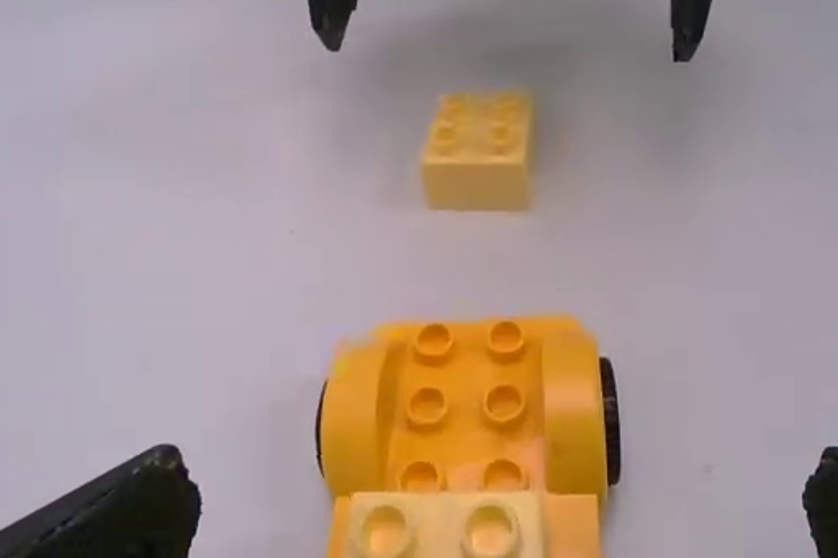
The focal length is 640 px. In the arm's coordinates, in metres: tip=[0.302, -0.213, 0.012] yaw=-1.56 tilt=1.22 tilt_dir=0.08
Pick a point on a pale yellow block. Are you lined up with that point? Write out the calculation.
Pale yellow block: at (436, 550)
Going straight down, the gripper lands at: (511, 517)
Offset right in the image ≈ -0.012 m
Offset up in the image ≈ -0.005 m
Image right, in the arm's axes = (cos(yaw), sin(yaw)) = (cos(-1.56), sin(-1.56)) = (0.011, -1.000)
Image up, in the arm's axes = (-sin(yaw), cos(yaw)) = (1.000, 0.011)
Move = offset right × image right + offset up × image up = -0.012 × (0.011, -1.000) + (-0.005) × (1.000, 0.011) = (-0.005, 0.012) m
Target = tip + move = (0.302, -0.213) + (-0.005, 0.012) = (0.297, -0.201) m
Length of the move = √((-0.005)² + 0.012²) = 0.013 m
Lined up (within 0.02 m)? 0.013 < 0.02, so yes
